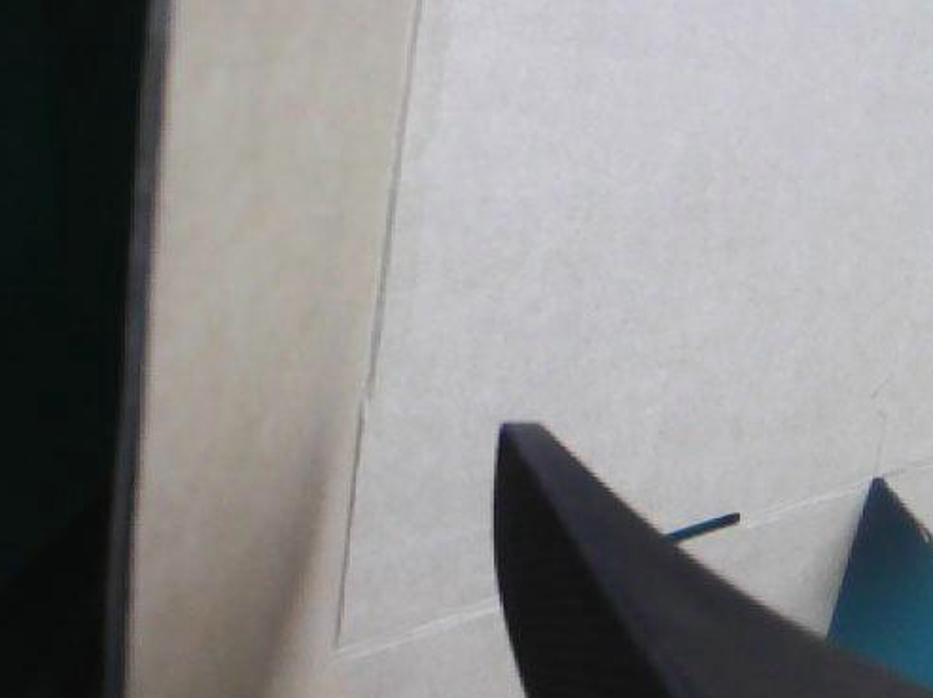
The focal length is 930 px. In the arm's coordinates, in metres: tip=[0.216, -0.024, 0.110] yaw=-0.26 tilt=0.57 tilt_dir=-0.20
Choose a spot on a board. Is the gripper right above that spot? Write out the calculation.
Board: at (644, 186)
Going straight down, the gripper lands at: (209, 385)
Gap right in the image ≈ 0.103 m
Gap up in the image ≈ 0.016 m
Image right, in the arm's axes = (cos(yaw), sin(yaw)) = (cos(-0.26), sin(-0.26)) = (0.966, -0.257)
Image up, in the arm's axes = (-sin(yaw), cos(yaw)) = (0.257, 0.966)
Move = gap right · image right + gap up · image up = 0.103 · (0.966, -0.257) + 0.016 · (0.257, 0.966) = (0.104, -0.011) m
New position = tip + move = (0.216, -0.024) + (0.104, -0.011) = (0.320, -0.035) m
Distance to move = √(0.104² + (-0.011)²) = 0.105 m
Lined up (within 0.02 m)? 0.105 ≥ 0.02, so no
